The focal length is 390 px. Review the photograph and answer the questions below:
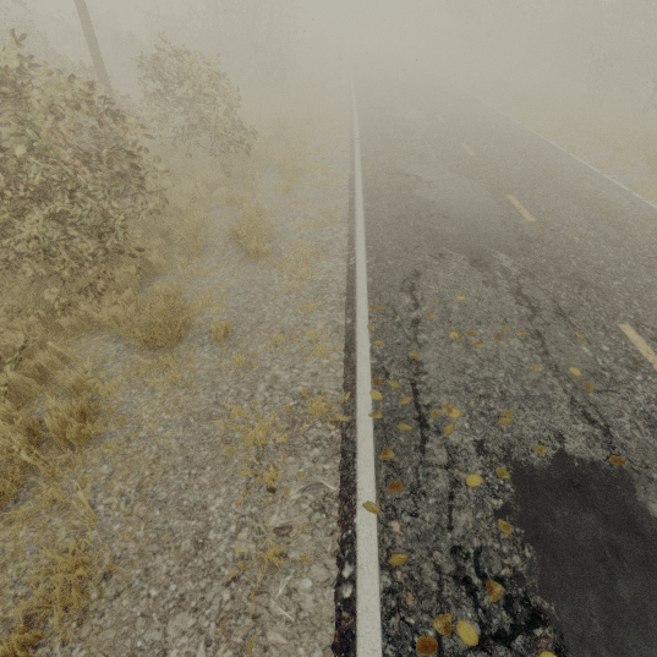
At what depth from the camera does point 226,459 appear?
408 cm

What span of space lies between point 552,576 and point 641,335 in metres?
3.73

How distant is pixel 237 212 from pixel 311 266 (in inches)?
116

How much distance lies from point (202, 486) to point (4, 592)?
1.52 m

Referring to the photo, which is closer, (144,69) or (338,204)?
(338,204)

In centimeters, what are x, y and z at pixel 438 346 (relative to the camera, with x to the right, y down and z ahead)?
(143, 22, 504)

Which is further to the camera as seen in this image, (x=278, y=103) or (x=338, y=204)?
(x=278, y=103)

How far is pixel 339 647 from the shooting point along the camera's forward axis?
286 centimetres

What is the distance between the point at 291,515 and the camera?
3.61 metres

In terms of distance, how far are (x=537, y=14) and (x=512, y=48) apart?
109 inches

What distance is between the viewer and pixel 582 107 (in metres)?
19.6

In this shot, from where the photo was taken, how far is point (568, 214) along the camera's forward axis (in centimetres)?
829

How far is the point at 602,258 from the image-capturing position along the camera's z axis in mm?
6756

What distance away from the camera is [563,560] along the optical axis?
10.2 ft

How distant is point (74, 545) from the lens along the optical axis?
3.01m

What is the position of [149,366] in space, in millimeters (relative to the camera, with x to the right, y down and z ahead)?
(-2205, 452, 5000)

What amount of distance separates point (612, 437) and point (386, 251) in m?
4.44

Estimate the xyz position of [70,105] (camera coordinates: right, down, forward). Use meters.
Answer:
(-3.99, -3.47, 6.06)

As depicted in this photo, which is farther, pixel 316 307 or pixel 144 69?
pixel 144 69

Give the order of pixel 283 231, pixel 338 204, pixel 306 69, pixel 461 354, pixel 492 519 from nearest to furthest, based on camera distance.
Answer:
pixel 492 519 < pixel 461 354 < pixel 283 231 < pixel 338 204 < pixel 306 69

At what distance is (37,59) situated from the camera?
13.8 meters

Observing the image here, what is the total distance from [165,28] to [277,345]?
26408mm

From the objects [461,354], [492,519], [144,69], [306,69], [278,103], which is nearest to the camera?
[492,519]
